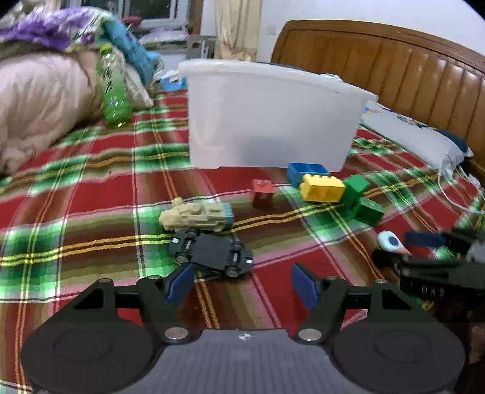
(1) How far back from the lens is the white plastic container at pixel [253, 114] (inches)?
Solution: 9.8 inches
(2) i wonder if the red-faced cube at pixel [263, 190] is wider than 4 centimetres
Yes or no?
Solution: no
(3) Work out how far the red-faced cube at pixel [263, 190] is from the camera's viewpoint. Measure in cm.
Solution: 22.2 centimetres
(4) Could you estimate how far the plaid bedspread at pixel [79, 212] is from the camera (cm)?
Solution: 19.0 centimetres
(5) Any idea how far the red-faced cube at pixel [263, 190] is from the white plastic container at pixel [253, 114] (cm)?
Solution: 9.9 centimetres
